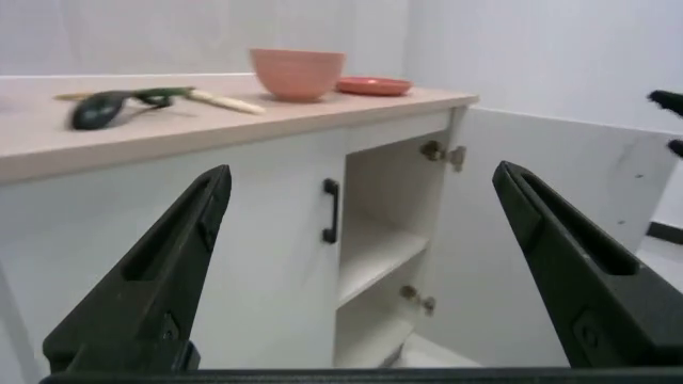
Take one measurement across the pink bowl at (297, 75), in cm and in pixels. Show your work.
Real size: about 12.0 cm
Opposite edges: (256, 74), (337, 77)
Size in pixels = sqrt((337 - 256)^2 + (77 - 74)^2) = 81 px
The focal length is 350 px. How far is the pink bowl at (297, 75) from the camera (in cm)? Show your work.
Depth = focal length * real size / size in pixels = 350 * 12.0 / 81 = 51.9 cm
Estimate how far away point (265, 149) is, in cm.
41.2
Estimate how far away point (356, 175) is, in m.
0.987
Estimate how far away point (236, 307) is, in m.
0.451
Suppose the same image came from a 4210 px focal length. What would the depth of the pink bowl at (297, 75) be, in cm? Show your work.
Depth = focal length * real size / size in pixels = 4210 * 12.0 / 81 = 623.7 cm
